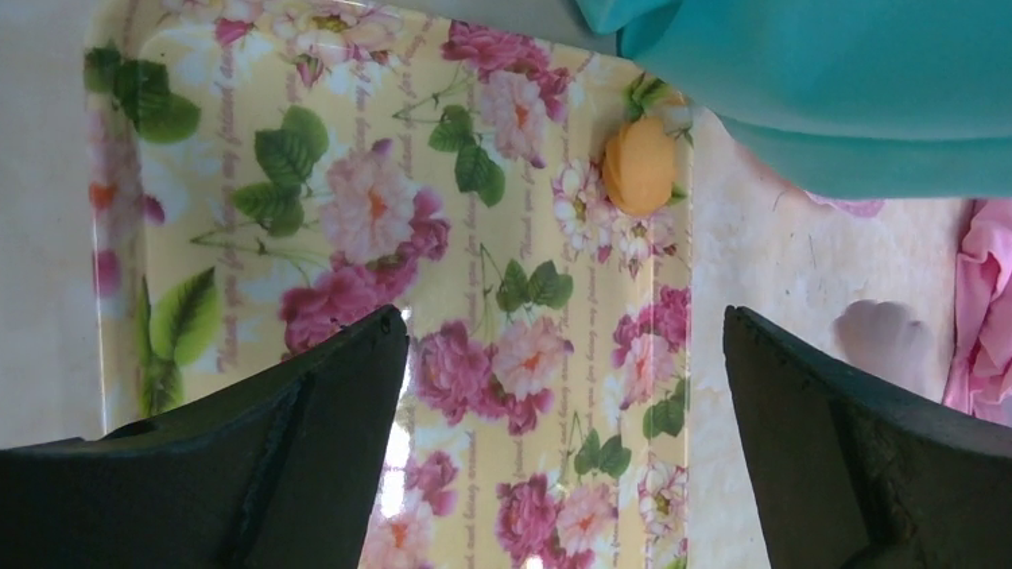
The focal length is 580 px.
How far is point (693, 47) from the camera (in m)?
0.20
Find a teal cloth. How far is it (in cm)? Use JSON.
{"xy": [896, 50], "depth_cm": 13.0}
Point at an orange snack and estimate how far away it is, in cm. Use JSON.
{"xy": [639, 163], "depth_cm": 23.5}
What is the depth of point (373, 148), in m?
0.18
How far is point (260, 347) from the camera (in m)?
0.16
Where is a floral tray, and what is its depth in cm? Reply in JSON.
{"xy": [345, 143], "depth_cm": 17.4}
